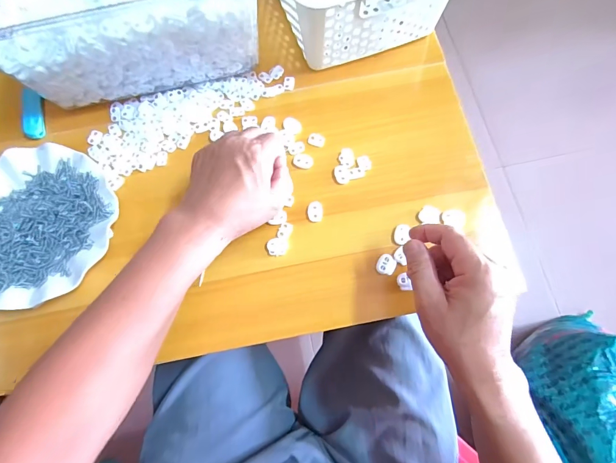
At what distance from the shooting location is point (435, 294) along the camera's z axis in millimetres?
294

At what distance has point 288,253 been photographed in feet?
1.293

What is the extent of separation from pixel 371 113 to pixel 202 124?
20.9 cm

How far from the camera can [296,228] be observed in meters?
0.400

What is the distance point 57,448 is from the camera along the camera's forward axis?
0.790ft

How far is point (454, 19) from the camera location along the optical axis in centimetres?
119.3

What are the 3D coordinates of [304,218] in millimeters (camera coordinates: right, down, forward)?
(-4, -15, 403)

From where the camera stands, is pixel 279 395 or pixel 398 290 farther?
pixel 279 395

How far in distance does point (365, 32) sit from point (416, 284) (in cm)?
29.6

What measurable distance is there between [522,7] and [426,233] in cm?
116.6

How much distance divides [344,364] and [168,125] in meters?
0.371

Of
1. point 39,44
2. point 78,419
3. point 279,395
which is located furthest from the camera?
point 279,395

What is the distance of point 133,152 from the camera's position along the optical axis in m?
0.429

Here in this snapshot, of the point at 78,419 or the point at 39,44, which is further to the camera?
the point at 39,44

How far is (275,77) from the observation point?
0.454m

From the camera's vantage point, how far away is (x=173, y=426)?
416 millimetres

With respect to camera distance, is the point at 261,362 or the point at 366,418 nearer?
the point at 366,418

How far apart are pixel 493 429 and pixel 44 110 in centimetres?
59.6

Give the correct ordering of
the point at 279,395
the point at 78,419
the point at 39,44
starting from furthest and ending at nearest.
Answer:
1. the point at 279,395
2. the point at 39,44
3. the point at 78,419

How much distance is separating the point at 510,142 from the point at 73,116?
1.299m

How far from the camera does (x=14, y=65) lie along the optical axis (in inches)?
14.01

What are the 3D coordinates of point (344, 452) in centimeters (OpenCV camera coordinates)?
(4.3, 26.0, 41.3)

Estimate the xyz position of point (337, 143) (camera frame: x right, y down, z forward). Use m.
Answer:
(0.036, -0.106, 0.426)
